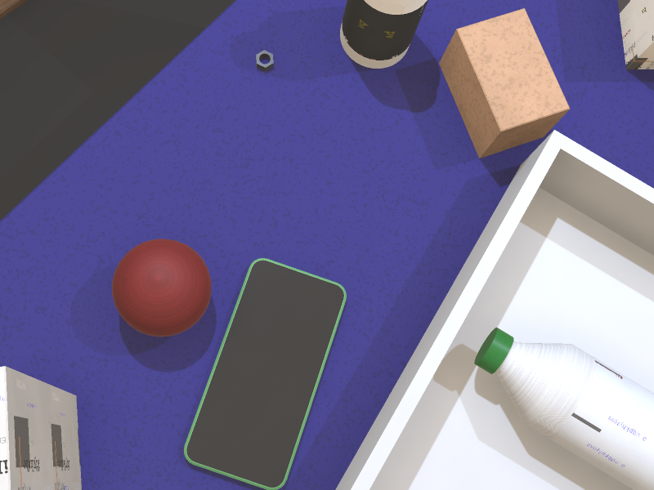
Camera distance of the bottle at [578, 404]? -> 585 millimetres
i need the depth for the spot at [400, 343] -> 649 millimetres
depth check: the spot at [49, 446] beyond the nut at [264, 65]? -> no
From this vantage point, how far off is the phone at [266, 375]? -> 626 millimetres
